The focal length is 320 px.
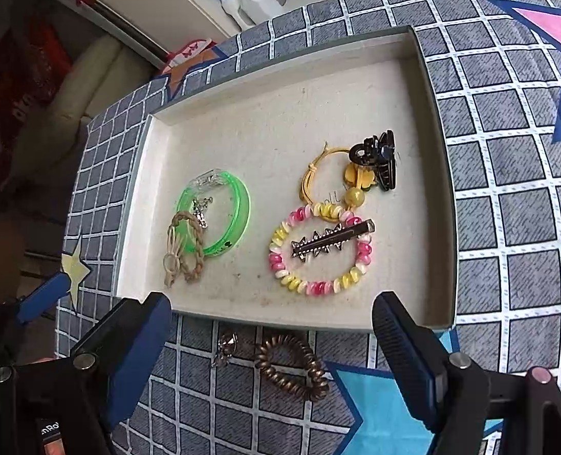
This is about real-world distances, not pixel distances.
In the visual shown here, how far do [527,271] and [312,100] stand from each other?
0.213 m

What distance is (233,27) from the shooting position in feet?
3.686

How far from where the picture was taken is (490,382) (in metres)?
0.064

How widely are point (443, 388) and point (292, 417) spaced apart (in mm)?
169

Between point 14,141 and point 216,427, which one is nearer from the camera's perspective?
point 216,427

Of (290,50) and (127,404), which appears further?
(290,50)

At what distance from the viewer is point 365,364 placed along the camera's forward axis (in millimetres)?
187

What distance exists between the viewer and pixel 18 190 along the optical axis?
54.71 inches

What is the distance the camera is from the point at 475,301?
16.2cm

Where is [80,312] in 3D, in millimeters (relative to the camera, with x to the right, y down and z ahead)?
(-284, 125, 374)

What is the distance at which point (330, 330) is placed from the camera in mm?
173

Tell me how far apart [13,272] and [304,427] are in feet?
5.195

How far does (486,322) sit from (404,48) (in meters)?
0.208

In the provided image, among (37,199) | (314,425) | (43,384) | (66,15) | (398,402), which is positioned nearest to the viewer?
(43,384)

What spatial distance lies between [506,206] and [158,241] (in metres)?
0.311

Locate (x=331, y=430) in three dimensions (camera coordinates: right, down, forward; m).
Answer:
(0.036, 0.142, 0.184)

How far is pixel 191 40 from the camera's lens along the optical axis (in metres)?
1.040

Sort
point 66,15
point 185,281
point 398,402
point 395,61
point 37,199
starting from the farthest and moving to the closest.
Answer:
point 37,199, point 66,15, point 185,281, point 395,61, point 398,402

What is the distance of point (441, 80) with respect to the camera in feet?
0.663

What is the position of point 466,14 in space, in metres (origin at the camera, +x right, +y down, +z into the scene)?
(0.169, -0.188, 0.196)

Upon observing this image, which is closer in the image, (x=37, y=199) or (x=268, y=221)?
(x=268, y=221)

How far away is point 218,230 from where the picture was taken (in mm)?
269

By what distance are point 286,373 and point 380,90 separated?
0.227 metres
